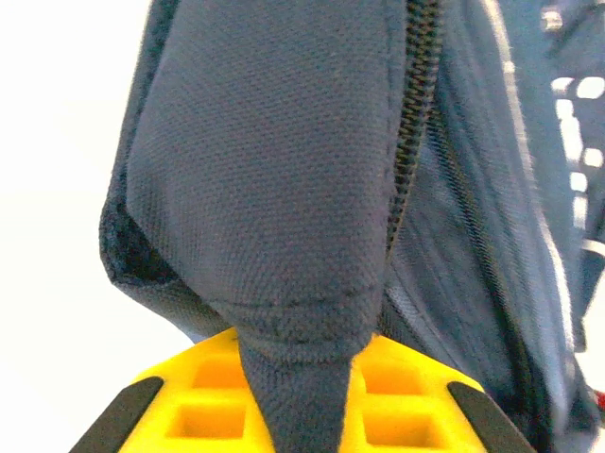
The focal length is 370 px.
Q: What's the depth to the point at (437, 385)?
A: 6.2 cm
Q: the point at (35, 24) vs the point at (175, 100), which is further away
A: the point at (35, 24)
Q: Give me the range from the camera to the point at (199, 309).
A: 7.9 cm
